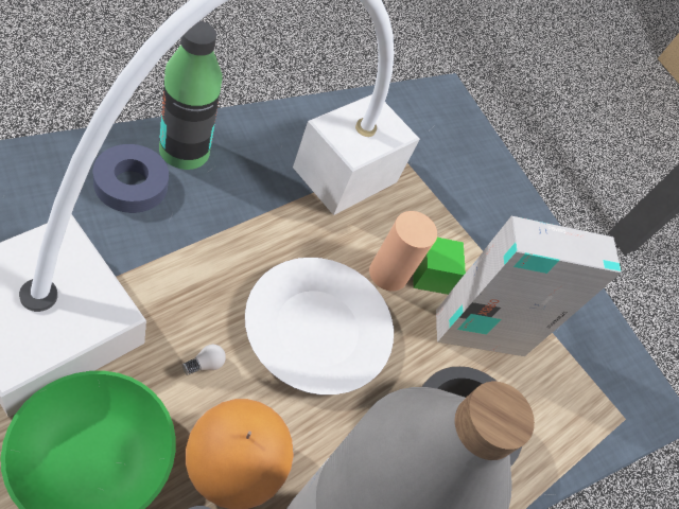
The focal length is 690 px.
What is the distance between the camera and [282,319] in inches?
25.25

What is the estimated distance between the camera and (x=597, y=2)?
8.257ft

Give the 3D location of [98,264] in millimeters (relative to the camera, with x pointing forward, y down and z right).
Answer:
(575, 8, -201)

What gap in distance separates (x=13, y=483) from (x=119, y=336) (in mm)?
127

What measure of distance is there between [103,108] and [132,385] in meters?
0.22

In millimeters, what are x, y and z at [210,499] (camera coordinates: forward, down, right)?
(507, 180, -95)

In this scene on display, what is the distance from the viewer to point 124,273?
0.63m

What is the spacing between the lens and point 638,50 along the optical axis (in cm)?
241.5

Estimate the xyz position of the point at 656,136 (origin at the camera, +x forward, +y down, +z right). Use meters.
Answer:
(2.173, -0.372, 0.996)

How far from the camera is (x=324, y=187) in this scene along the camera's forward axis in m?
0.72

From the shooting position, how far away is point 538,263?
55.6 cm

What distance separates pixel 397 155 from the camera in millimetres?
711

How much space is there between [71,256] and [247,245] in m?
0.17

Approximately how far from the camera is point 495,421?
292 mm

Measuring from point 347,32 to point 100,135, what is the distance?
169.0 centimetres

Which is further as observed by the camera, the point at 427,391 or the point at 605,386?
the point at 605,386

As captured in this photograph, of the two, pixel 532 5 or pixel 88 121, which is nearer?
pixel 88 121

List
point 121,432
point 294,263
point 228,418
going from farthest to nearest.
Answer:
point 294,263, point 121,432, point 228,418

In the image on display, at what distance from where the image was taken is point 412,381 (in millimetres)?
647

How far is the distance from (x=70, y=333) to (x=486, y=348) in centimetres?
38.5

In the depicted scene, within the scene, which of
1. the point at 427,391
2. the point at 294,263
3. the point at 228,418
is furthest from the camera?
the point at 294,263

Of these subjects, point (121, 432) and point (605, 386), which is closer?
point (121, 432)

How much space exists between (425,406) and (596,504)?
4.211ft
